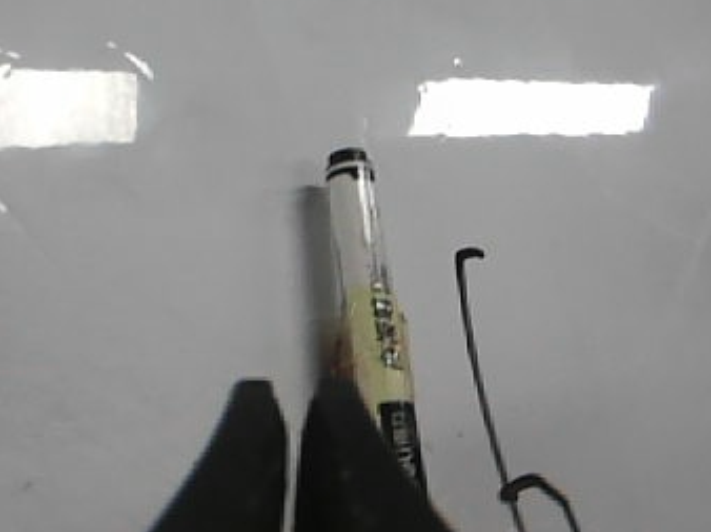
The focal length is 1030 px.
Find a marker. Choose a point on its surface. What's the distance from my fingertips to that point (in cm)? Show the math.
Where the fingertips would meet: at (294, 454), depth ≈ 11.6 cm
Marker: at (364, 284), depth ≈ 30.6 cm
Forward = object depth - fingertip depth = 30.6 - 11.6 = 19.0 cm
Right of the fingertips ≈ 2.0 cm
Down from the fingertips ≈ 0.4 cm
Total distance = sqrt(forward^2 + right^2 + down^2) = sqrt(19.0^2 + 2.0^2 + 0.4^2) = 19.1 cm
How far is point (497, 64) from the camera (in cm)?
40.6
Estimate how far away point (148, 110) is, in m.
0.30
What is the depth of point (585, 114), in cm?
42.8
